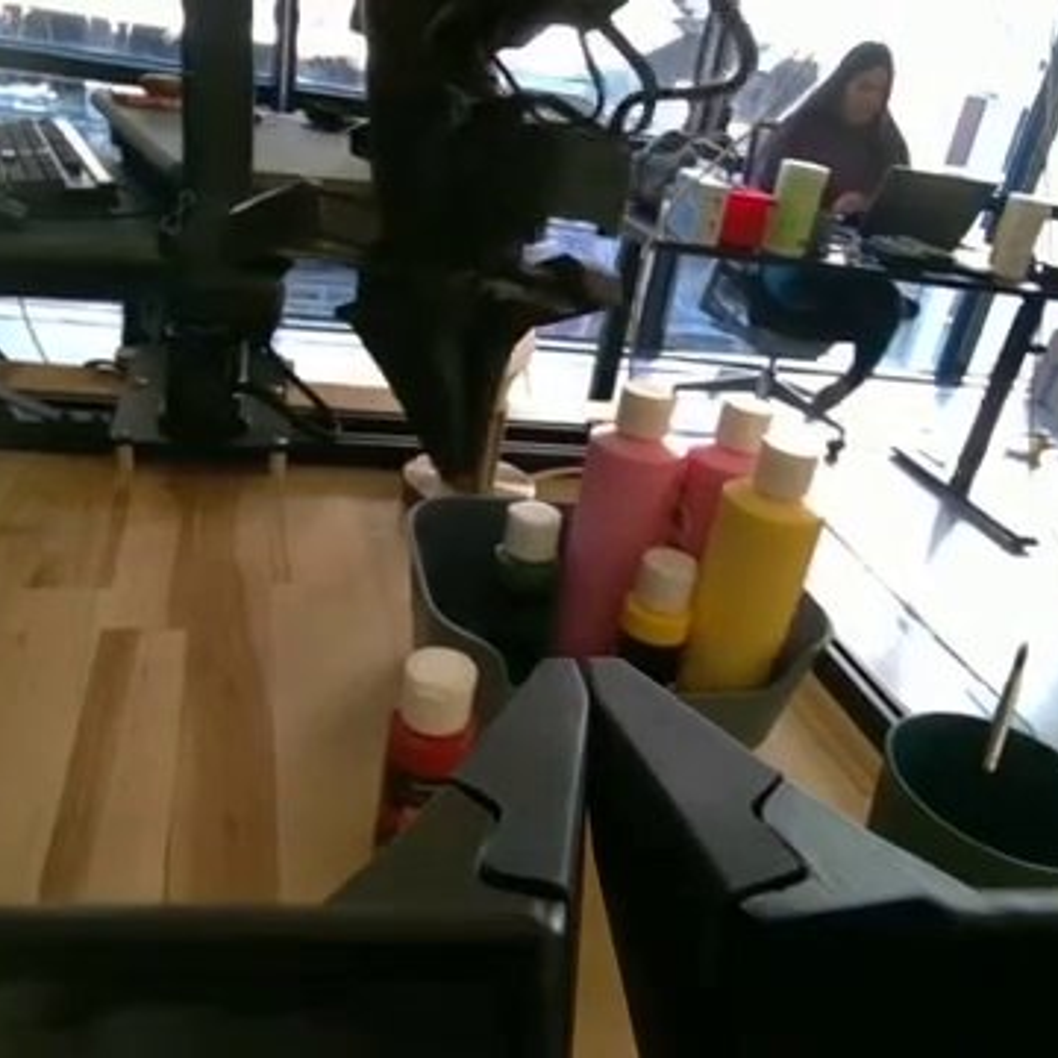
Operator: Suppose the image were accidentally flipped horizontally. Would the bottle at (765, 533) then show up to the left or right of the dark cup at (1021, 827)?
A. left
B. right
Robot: B. right
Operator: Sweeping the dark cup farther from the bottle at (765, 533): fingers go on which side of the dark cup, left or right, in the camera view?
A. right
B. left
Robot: B. left
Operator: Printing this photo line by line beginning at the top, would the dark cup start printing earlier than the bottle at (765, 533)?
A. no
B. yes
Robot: A. no
